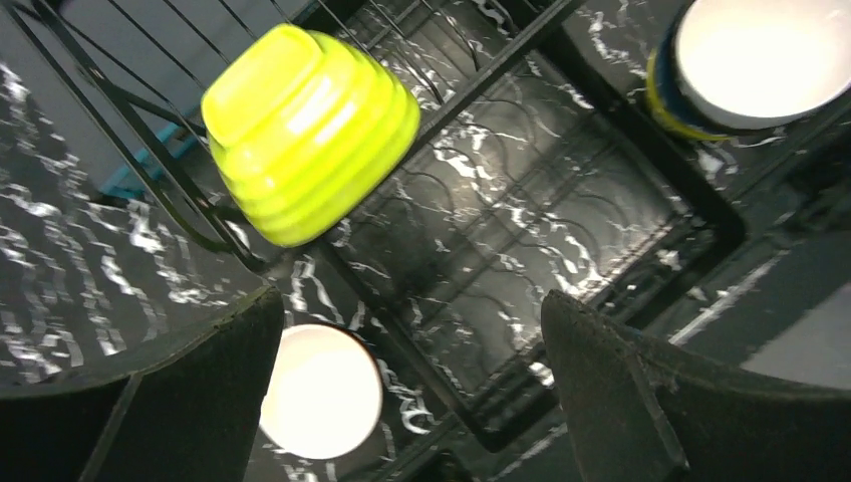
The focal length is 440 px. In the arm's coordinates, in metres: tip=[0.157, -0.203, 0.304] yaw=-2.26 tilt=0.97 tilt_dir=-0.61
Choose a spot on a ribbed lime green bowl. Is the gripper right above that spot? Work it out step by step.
Ribbed lime green bowl: at (311, 112)
Going straight down, the gripper lands at: (447, 287)
Gap right in the picture ≈ -0.042 m
Gap up in the picture ≈ 0.072 m
Picture right, in the arm's axes = (cos(yaw), sin(yaw)) = (cos(-2.26), sin(-2.26)) = (-0.636, -0.772)
Picture up, in the arm's axes = (-sin(yaw), cos(yaw)) = (0.772, -0.636)
Move = gap right * picture right + gap up * picture up = -0.042 * (-0.636, -0.772) + 0.072 * (0.772, -0.636) = (0.082, -0.013) m
Goal = tip + move = (0.157, -0.203) + (0.082, -0.013) = (0.239, -0.216) m
Distance to move = sqrt(0.082^2 + (-0.013)^2) = 0.083 m
Lined up (within 0.02 m)? 0.083 >= 0.02, so no
